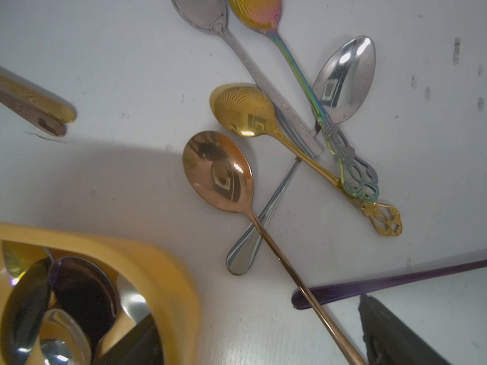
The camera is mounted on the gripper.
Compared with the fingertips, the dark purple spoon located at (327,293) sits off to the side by 50 millimeters to the right.
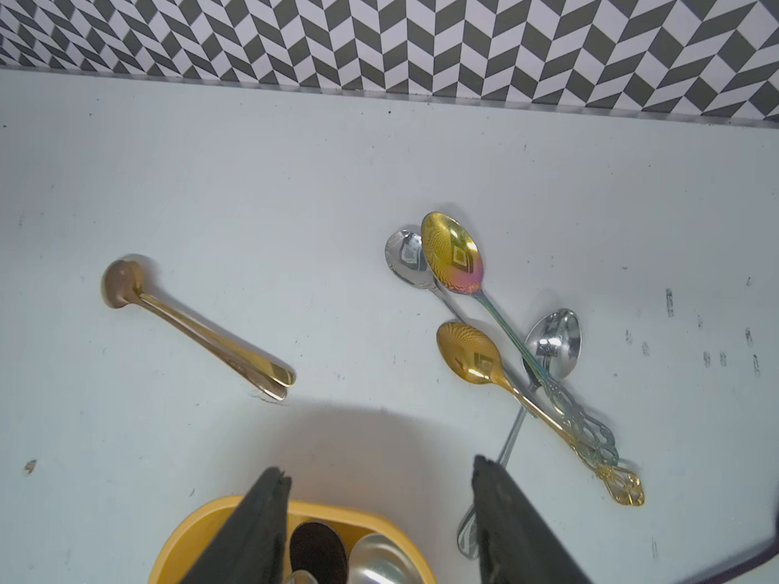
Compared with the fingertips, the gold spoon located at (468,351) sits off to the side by 85 millimeters to the right.
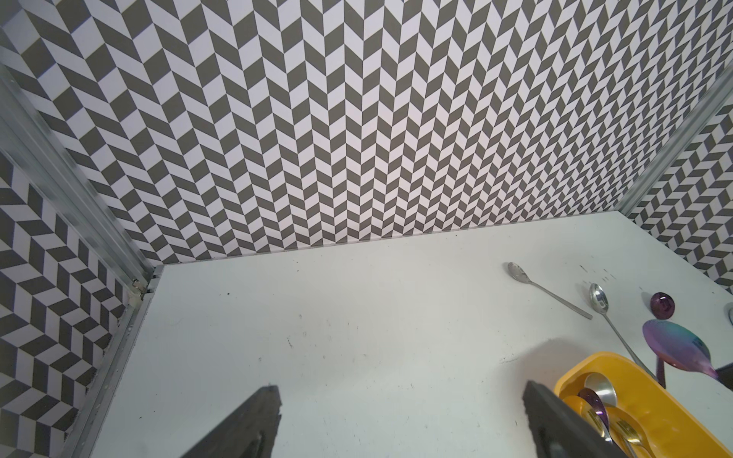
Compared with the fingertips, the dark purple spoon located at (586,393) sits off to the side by 278 millimeters to the right.
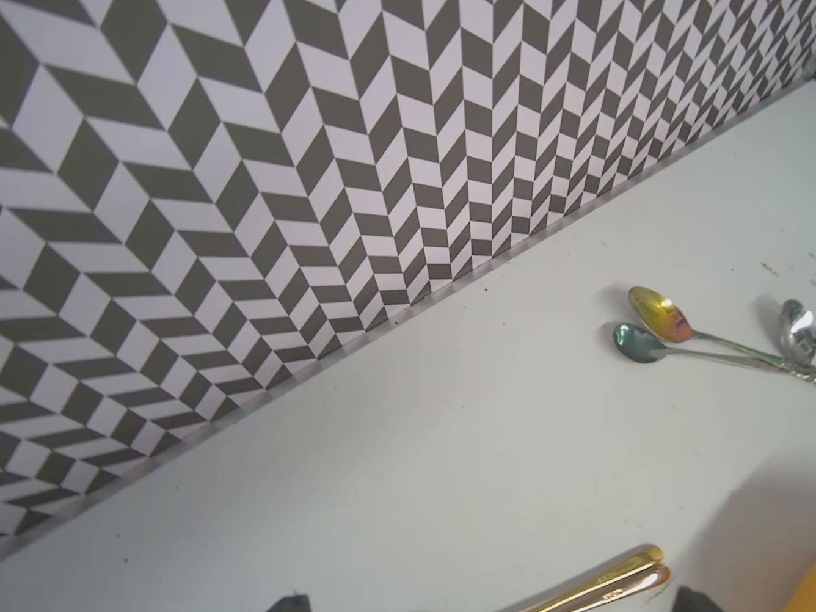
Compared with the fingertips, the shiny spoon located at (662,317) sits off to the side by 176 millimeters to the right.
